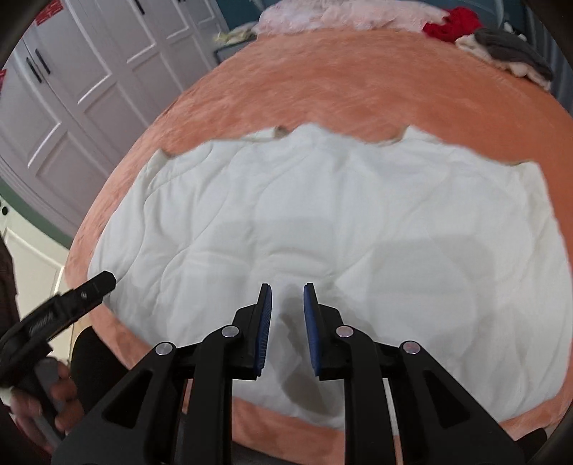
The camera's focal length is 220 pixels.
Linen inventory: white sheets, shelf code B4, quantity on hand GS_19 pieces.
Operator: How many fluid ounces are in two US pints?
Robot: 32 fluid ounces
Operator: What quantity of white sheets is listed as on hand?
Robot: GS_19 pieces
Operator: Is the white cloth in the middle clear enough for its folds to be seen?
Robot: Yes, the light is good enough to show the folds and soft shadows on the cloth.
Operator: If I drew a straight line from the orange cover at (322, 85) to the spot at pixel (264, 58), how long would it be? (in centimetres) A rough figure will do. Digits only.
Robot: 45
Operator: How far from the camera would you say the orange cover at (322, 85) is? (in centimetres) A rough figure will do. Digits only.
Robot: 39
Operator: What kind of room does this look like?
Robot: It looks like a bedroom.
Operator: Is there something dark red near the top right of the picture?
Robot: Yes, a dark red cloth item is near the top right.
